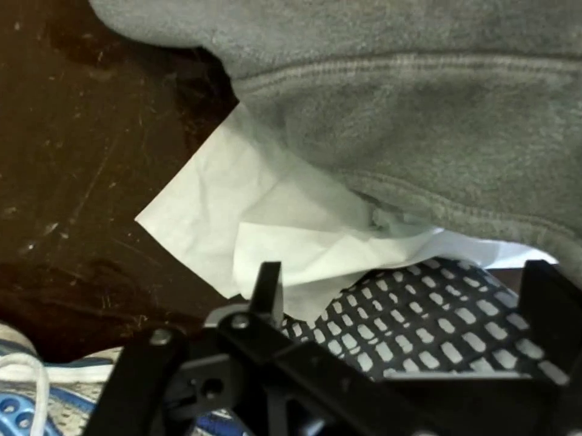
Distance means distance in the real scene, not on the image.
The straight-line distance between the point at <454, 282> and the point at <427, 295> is 1.3 centimeters.
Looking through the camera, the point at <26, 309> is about 23.8 centimeters away.
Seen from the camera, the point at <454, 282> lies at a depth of 18.9 centimeters.
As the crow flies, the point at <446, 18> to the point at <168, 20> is 9.3 centimeters.
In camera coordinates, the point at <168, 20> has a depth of 15.7 centimeters.
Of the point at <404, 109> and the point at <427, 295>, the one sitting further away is the point at <427, 295>.
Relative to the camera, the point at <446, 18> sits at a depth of 11.8 centimeters.
